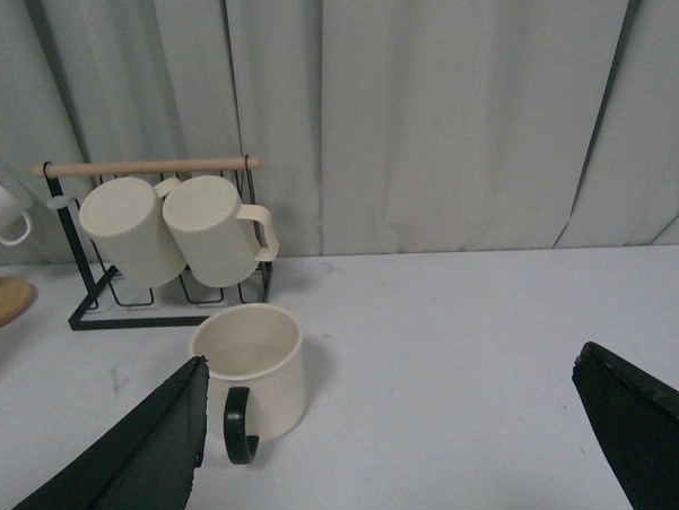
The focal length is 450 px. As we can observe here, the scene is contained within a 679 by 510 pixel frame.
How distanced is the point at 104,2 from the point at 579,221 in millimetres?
627

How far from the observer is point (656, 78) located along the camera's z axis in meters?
0.500

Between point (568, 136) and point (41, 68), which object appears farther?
point (568, 136)

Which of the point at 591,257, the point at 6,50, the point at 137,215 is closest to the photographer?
the point at 137,215

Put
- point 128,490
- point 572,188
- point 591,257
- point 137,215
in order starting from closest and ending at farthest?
point 128,490, point 137,215, point 572,188, point 591,257

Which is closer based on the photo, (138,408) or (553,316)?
(138,408)

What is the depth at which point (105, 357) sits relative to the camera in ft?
1.583

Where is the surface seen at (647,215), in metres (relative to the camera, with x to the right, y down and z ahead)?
(0.429, -0.055, 0.622)

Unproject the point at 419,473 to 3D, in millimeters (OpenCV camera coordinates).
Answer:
(64, 175, 359)

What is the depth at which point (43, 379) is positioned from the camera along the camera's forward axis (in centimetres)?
45.7

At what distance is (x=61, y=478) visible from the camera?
6.5 cm

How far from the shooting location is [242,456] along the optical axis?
32.3 cm

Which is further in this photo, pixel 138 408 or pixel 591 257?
pixel 591 257

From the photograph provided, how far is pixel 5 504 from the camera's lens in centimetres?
34.3

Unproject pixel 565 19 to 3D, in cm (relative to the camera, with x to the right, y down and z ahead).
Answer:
(23.8, -24.7, 47.1)

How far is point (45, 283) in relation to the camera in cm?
61.4

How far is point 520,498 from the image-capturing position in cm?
34.0

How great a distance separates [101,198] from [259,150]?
18.8 cm

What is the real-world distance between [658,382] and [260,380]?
29.2 centimetres

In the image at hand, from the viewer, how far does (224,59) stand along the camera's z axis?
48.4cm

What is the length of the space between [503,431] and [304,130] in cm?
38.3

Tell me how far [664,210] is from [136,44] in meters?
0.701

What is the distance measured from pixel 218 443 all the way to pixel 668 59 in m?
0.605
